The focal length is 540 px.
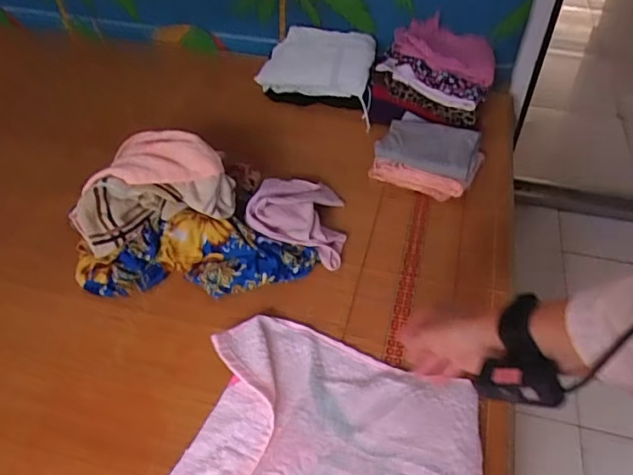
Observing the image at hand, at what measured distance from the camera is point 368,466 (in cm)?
66.0

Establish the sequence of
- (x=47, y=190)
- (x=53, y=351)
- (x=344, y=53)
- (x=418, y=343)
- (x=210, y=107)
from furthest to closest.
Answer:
(x=210, y=107), (x=344, y=53), (x=47, y=190), (x=53, y=351), (x=418, y=343)

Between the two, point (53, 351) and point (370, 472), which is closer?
point (370, 472)

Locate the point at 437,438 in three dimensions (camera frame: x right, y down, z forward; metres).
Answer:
(0.147, 0.245, 0.657)

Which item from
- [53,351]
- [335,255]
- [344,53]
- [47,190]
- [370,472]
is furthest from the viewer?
[344,53]

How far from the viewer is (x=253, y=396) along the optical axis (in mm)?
734

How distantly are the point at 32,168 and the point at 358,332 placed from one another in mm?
722

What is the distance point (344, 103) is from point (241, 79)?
0.893ft

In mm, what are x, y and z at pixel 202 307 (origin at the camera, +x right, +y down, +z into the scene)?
(-181, 111, 855)

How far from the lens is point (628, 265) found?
5.772ft

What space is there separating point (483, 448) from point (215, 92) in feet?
3.29

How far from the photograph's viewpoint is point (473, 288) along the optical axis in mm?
889

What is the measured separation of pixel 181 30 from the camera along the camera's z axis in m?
1.36

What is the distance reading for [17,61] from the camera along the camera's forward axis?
147.9 centimetres

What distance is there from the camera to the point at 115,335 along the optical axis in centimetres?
81.9

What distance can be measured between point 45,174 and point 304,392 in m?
0.68

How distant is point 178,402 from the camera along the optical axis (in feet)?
2.45

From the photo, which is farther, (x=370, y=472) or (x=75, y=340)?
(x=75, y=340)

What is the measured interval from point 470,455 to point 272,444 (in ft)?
0.81

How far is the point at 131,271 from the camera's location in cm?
88.6

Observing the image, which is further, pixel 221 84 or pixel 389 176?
pixel 221 84

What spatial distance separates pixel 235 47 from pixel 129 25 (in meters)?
0.30

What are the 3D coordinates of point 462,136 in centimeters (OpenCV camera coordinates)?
(29.8, -20.6, 109.7)
